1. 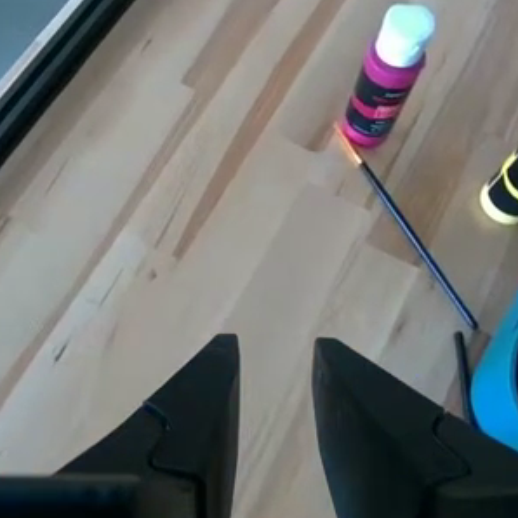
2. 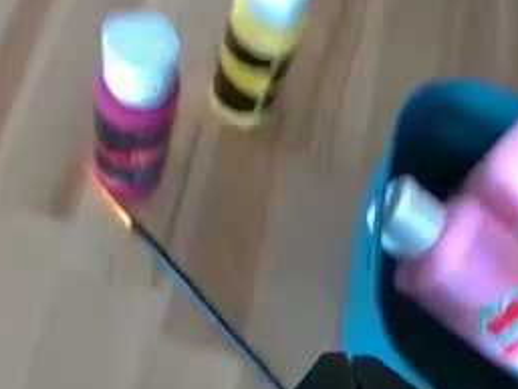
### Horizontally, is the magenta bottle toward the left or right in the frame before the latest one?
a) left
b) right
b

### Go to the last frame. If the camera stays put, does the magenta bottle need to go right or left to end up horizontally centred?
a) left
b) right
b

